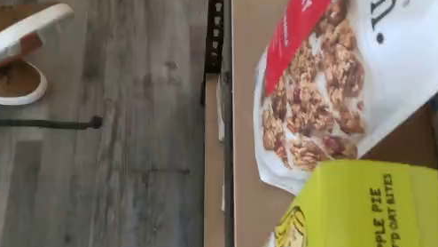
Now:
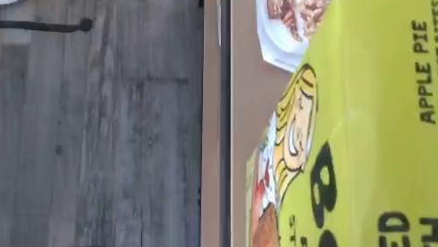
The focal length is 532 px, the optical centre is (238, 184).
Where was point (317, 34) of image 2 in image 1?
[304, 190]
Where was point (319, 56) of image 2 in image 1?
[307, 206]
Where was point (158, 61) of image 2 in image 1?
[162, 154]
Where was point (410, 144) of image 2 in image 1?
out of view
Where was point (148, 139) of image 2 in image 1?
[153, 227]
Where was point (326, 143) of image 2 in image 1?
out of view
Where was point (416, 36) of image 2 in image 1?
[373, 199]
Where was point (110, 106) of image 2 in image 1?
[117, 196]
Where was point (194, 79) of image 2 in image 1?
[196, 170]
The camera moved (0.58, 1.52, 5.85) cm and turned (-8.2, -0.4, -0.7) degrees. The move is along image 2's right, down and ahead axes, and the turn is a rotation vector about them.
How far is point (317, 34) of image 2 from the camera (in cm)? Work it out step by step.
Same point in image 1: (304, 190)
Lens distortion: small
Without the rotation = (304, 190) rotated by (8.2, 0.4, 0.7) degrees = (309, 114)
Shift in y = 114 - 34 = 80 px
Pixels from centre = 114 - 184 = -70 px
Depth = (focal length * move down - pixels from centre * move ahead) / shift = (532 * 1.52 - (-70) * 5.85) / 80 = (808.64 - (-409.5)) / 80 = 1218.14 / 80 = 15.2 cm
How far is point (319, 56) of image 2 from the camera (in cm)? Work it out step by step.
Same point in image 1: (307, 206)
Lens distortion: small
Without the rotation = (307, 206) rotated by (8.2, 0.4, 0.7) degrees = (311, 131)
Shift in y = 131 - 56 = 75 px
Pixels from centre = 131 - 184 = -53 px
Depth = (focal length * move down - pixels from centre * move ahead) / shift = (532 * 1.52 - (-53) * 5.85) / 75 = (808.64 - (-310.05)) / 75 = 1118.69 / 75 = 14.9 cm
